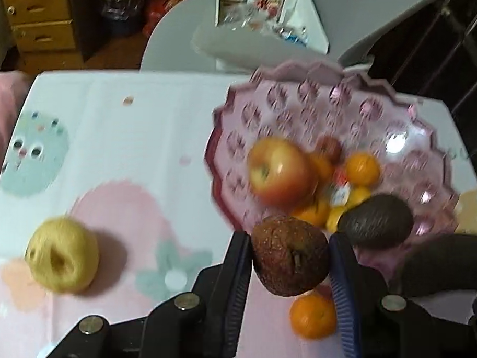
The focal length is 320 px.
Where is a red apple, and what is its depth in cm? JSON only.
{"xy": [279, 172], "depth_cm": 27.4}
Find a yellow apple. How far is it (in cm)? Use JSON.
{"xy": [62, 261], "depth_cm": 21.3}
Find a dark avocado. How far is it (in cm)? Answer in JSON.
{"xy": [376, 222], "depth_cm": 28.4}
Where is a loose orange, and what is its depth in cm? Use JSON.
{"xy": [313, 315], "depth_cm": 25.9}
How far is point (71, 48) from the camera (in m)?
1.07
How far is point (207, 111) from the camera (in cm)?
38.3
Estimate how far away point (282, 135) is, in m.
0.37
